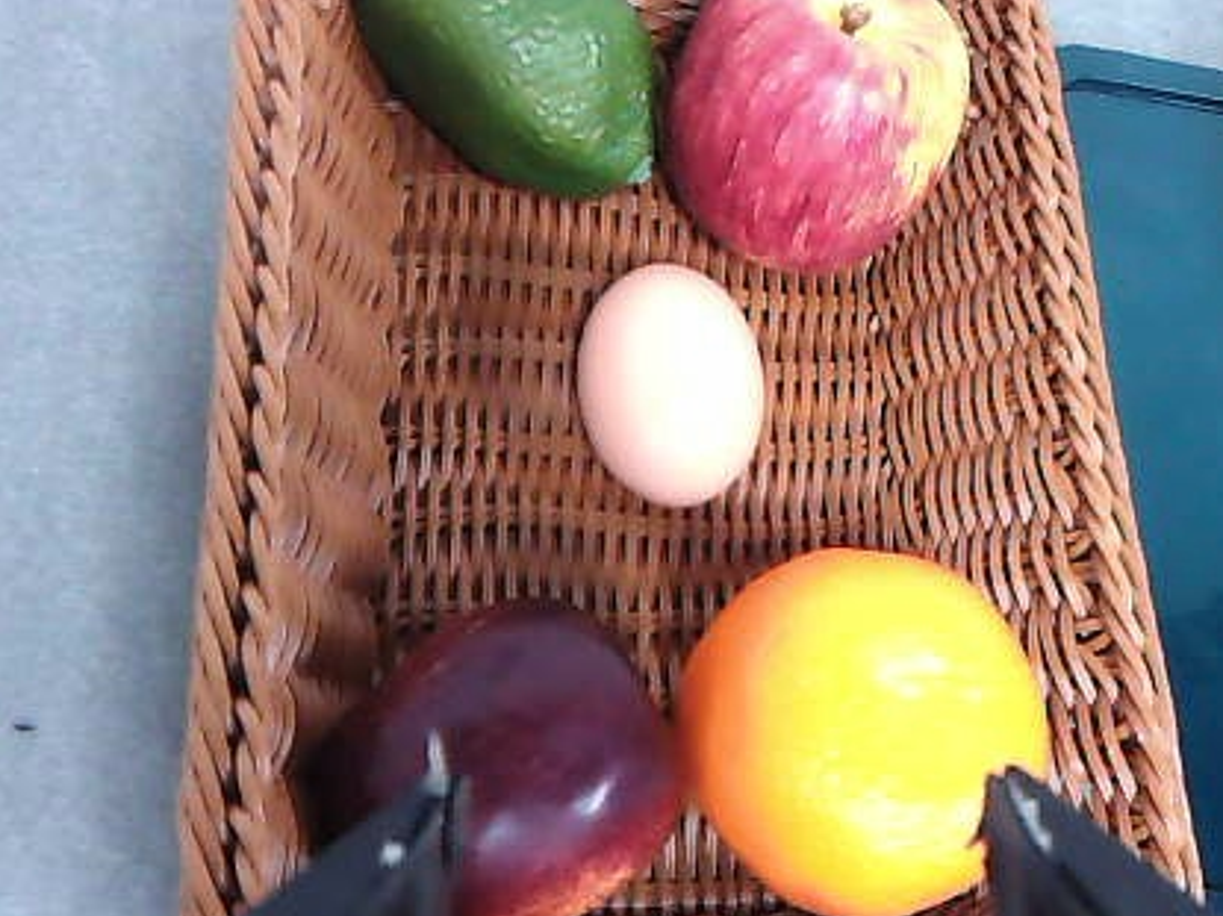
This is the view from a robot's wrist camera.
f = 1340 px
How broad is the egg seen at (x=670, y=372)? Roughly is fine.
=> About 4 cm
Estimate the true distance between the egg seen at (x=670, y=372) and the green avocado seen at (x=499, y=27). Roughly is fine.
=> About 9 cm
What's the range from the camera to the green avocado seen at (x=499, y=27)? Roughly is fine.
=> About 30 cm
